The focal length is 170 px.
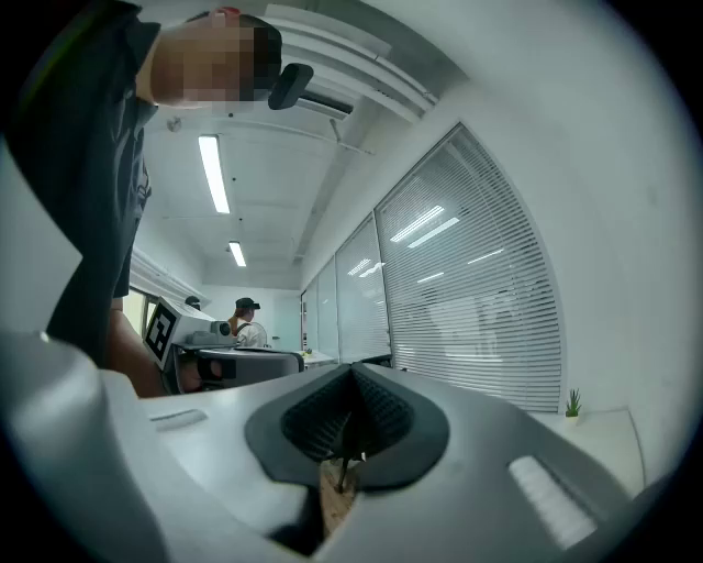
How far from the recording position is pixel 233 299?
4475 millimetres

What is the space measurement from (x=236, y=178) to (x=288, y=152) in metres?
1.030

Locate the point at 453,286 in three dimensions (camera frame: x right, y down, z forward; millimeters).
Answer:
(602, 39, 893)

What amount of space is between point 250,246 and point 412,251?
452.4 centimetres

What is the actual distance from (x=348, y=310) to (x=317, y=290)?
1591mm

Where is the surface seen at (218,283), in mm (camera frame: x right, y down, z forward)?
(-4220, 103, 4419)

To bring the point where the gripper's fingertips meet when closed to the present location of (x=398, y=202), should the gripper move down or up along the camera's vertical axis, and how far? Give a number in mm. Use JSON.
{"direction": "up", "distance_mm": 739}

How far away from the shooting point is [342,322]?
90.94 inches

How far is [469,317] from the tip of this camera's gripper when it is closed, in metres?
0.952

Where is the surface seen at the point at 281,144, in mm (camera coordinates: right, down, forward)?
(-974, -1891, 1835)

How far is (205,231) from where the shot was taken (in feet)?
10.462

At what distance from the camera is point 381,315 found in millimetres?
1492

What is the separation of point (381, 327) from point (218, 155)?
7.705ft

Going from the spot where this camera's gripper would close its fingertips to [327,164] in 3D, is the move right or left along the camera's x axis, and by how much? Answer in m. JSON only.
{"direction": "left", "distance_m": 0.362}

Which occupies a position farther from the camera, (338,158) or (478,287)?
(338,158)

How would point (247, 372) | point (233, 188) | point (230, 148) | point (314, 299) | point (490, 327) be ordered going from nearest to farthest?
1. point (247, 372)
2. point (490, 327)
3. point (230, 148)
4. point (233, 188)
5. point (314, 299)

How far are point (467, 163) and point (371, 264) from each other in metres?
1.193

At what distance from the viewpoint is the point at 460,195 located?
33.18 inches

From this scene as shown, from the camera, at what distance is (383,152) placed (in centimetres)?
154.0

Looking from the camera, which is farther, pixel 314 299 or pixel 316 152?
pixel 314 299

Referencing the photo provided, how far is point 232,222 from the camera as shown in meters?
3.175

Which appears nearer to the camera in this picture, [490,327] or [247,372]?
[247,372]

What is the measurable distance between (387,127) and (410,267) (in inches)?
65.89

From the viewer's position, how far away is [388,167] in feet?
4.836

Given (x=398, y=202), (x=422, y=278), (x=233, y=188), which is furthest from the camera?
(x=233, y=188)

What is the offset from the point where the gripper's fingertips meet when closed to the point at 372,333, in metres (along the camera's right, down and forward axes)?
(0.220, 0.481, 1.485)

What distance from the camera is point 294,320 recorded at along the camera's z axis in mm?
4911
